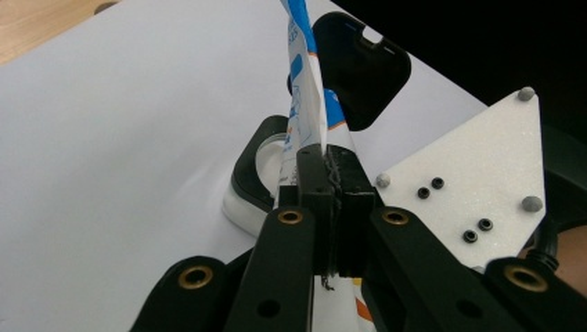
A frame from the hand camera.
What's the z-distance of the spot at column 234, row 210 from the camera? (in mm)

246 mm

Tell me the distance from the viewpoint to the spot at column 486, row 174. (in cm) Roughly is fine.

12 cm

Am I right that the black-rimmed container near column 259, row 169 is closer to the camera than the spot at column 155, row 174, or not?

Yes

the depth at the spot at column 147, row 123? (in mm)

286 mm

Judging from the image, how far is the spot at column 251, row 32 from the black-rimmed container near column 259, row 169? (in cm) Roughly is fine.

25 cm

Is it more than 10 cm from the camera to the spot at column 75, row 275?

Yes

